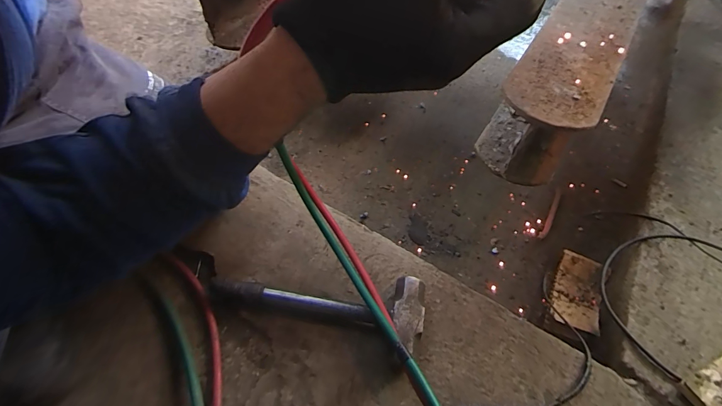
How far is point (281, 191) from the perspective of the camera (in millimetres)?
710

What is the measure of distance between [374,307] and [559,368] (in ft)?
0.94

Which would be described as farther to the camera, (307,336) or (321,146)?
(321,146)

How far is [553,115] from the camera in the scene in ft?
1.45

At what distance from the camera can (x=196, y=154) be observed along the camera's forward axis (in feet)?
0.73

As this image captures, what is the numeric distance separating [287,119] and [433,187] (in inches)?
25.98

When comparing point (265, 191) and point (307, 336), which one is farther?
point (265, 191)

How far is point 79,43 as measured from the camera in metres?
0.44

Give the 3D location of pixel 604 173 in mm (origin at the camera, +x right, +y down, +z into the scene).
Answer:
(598, -73, 859)

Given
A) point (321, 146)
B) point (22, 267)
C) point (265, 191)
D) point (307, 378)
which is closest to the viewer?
point (22, 267)

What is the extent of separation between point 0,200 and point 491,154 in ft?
1.82

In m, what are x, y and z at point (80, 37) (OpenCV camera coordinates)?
(-0.355, -0.210, 0.444)

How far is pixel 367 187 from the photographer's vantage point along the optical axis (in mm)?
849

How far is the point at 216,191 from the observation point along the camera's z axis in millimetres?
248

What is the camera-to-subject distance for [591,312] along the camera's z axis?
2.101ft

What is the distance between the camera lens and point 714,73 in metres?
0.93

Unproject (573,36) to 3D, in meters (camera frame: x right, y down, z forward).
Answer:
(0.328, -0.257, 0.541)

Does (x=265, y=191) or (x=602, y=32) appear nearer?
(x=602, y=32)

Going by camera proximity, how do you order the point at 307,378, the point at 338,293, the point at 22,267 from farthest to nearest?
the point at 338,293
the point at 307,378
the point at 22,267

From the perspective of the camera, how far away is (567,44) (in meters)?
0.53

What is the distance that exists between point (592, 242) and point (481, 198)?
9.48 inches

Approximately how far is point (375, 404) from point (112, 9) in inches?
53.44

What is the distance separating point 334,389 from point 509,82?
492mm
